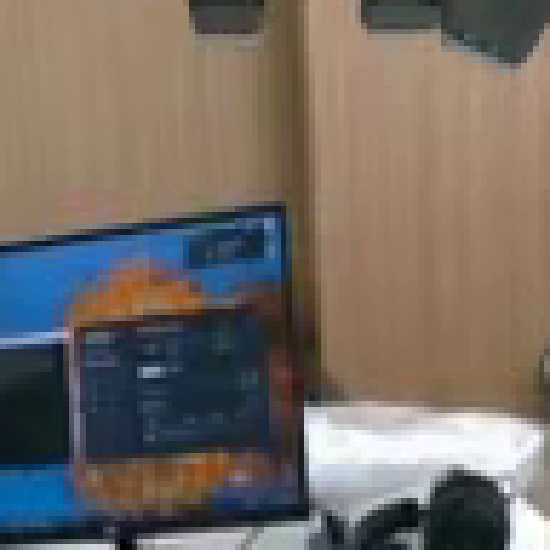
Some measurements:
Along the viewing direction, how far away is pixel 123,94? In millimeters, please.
2705
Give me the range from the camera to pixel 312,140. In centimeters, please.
262.6
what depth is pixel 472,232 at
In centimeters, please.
277.7
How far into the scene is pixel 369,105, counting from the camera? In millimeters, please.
2654
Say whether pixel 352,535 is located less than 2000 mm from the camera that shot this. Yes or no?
yes
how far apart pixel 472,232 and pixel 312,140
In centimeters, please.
60.2
